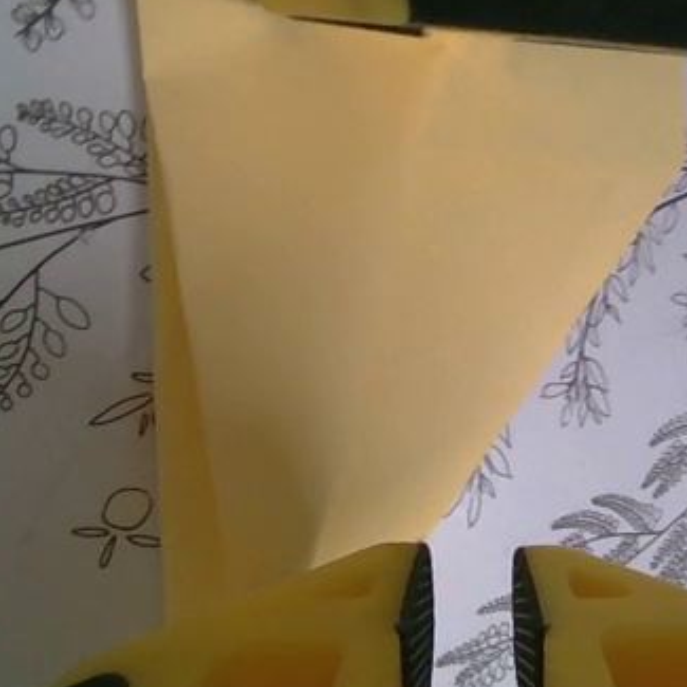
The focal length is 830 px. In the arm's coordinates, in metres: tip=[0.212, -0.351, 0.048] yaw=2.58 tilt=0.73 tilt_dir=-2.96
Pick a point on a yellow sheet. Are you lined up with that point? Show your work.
Yellow sheet: pixel (392, 214)
Going straight down, the gripper lands at: (352, 520)
Gap right in the image ≈ 0.006 m
Gap up in the image ≈ 0.045 m
Image right, in the arm's axes = (cos(yaw), sin(yaw)) = (cos(2.58), sin(2.58)) = (-0.846, 0.533)
Image up, in the arm's axes = (-sin(yaw), cos(yaw)) = (-0.533, -0.846)
Move = gap right × image right + gap up × image up = 0.006 × (-0.846, 0.533) + 0.045 × (-0.533, -0.846) = (-0.029, -0.035) m
Target = tip + move = (0.212, -0.351) + (-0.029, -0.035) = (0.183, -0.386) m
Length of the move = √((-0.029)² + (-0.035)²) = 0.045 m
Lined up (within 0.02 m)? 0.045 ≥ 0.02, so no
